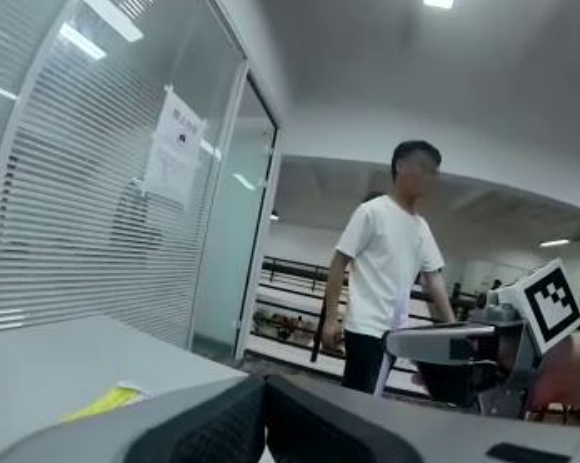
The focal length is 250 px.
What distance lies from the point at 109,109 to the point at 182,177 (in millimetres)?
499

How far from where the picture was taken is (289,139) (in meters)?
2.667

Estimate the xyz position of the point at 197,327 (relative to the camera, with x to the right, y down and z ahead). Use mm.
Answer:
(-630, 659, 1571)

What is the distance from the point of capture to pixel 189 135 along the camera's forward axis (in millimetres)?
1161

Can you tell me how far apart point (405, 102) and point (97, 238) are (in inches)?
115.05

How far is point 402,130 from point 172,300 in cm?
257.0

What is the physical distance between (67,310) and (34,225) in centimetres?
30.8

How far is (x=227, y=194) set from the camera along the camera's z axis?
5.737 feet

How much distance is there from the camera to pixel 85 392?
0.350 meters

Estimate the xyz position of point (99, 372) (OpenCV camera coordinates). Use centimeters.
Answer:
(-44.0, 32.5, 43.2)

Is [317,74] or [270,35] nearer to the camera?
[270,35]

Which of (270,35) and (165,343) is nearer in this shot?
(165,343)

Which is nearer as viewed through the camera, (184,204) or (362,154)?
(184,204)

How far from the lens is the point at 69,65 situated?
517mm

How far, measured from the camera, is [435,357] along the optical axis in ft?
0.644

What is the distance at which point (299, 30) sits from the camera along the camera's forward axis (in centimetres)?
243.1

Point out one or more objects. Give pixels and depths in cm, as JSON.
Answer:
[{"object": "book", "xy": [109, 402], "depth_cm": 33.4}]

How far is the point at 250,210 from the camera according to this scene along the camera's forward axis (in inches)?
89.20
